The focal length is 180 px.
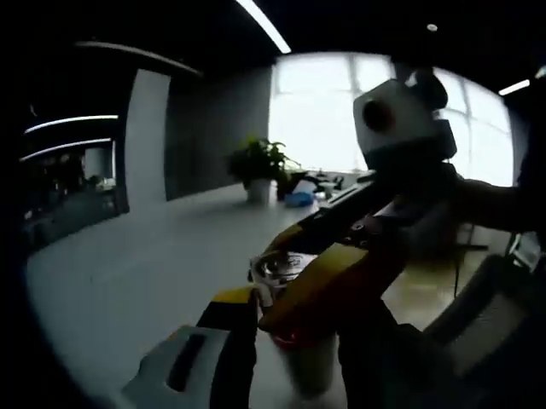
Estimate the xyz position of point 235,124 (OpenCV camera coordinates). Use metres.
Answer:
(-0.793, -1.218, 2.293)

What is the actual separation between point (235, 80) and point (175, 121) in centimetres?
127.6

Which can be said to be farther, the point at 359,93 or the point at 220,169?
the point at 220,169

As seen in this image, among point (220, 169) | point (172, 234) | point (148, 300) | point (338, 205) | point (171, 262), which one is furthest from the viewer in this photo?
point (220, 169)

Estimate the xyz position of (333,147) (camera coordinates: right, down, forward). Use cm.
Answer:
(51.8, -76.1, 208.0)

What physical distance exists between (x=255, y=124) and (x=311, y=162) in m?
0.93

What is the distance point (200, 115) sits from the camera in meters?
2.35

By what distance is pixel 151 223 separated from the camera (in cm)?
56.9

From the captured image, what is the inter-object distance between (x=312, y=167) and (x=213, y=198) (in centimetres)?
145.9

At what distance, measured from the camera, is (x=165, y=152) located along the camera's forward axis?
249.7cm

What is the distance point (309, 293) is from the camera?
2.32 inches

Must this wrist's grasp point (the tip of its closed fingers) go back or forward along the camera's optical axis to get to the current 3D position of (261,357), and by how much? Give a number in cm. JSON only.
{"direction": "forward", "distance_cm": 3.9}

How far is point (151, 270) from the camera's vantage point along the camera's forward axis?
0.30 m

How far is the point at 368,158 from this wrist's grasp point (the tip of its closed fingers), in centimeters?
11.5

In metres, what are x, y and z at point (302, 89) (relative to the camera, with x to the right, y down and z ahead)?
(0.153, -1.581, 1.978)

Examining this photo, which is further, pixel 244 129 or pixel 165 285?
pixel 244 129

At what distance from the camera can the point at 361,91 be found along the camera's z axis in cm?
178.8

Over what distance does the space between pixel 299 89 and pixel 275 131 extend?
66.7 centimetres

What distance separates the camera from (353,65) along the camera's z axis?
1.70 metres

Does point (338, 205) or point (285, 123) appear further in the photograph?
point (285, 123)

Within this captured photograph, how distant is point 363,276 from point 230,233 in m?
0.52

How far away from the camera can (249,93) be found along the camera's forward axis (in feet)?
6.98

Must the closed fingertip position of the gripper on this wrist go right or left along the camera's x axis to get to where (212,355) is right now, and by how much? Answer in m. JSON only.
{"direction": "left", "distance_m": 0.025}

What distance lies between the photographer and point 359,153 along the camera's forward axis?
200.2cm

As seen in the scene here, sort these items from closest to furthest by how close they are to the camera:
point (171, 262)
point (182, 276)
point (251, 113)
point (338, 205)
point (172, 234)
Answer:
point (338, 205) → point (182, 276) → point (171, 262) → point (172, 234) → point (251, 113)

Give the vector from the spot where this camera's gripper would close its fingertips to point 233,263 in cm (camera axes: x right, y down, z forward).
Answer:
(-12.4, 6.8, 25.0)

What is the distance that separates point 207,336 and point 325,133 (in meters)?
2.29
